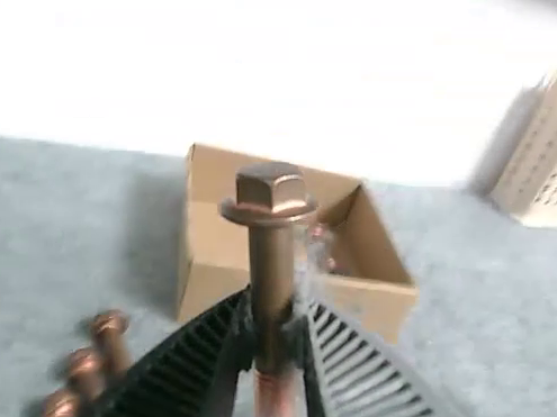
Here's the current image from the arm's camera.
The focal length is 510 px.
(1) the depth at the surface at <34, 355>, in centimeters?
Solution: About 26.0cm.
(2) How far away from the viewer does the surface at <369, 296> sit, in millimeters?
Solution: About 314mm.
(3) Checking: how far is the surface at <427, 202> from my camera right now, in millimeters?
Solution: About 579mm.
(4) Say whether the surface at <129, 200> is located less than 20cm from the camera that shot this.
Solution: No.
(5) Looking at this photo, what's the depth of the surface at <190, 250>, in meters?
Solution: About 0.295m.
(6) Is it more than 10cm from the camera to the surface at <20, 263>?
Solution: Yes.
